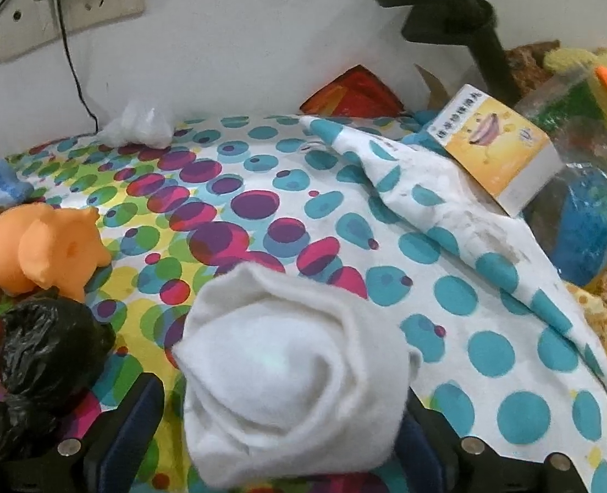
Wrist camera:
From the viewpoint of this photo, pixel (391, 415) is 8.3 centimeters away.
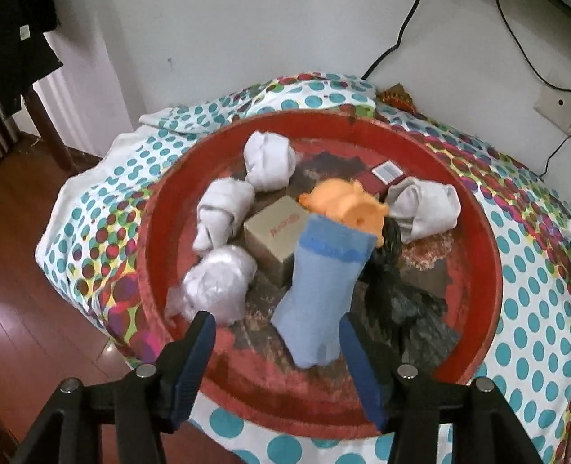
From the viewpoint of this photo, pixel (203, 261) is 19.3 centimeters away.
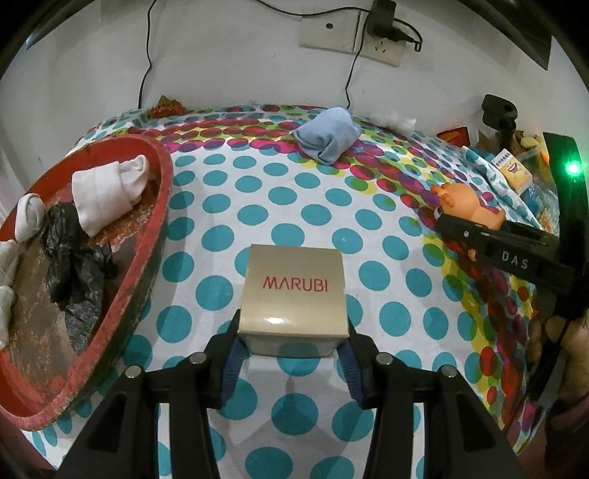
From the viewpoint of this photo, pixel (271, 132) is 25.9 centimeters away.
